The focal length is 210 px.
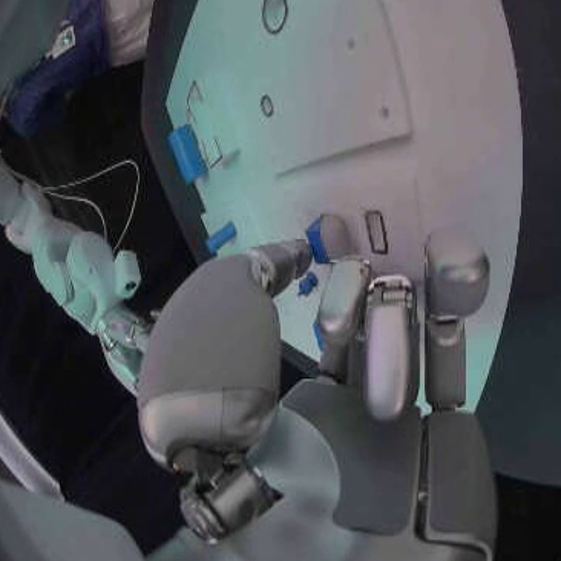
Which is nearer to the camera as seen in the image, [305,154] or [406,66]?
[406,66]

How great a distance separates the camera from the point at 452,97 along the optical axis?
0.05m

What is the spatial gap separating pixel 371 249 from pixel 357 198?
0.092 ft

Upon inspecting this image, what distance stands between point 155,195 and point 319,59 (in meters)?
0.65

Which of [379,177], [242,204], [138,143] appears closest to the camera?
[379,177]

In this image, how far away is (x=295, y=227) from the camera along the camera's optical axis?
0.18 meters

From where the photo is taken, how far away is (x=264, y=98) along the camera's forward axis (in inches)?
4.94

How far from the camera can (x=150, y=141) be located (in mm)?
473

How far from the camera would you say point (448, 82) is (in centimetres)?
5.3

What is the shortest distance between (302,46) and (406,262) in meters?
0.12

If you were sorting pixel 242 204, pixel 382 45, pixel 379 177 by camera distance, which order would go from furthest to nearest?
pixel 242 204 > pixel 379 177 > pixel 382 45

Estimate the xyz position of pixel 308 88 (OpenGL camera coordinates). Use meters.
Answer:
(0.013, 0.086, -0.097)

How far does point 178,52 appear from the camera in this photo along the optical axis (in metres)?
0.19

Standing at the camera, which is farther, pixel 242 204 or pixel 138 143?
pixel 138 143

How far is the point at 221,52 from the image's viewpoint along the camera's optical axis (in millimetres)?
133

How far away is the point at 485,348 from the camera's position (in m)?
0.10

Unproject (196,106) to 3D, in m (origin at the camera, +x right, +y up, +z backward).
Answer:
(-0.088, 0.135, -0.173)

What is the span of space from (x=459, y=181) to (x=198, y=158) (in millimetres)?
277

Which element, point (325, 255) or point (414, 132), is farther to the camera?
point (325, 255)

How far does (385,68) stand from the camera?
2.56 inches

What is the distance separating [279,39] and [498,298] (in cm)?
17.8

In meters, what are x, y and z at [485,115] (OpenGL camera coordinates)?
(0.082, 0.054, -0.047)

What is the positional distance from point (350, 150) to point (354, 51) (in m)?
0.05
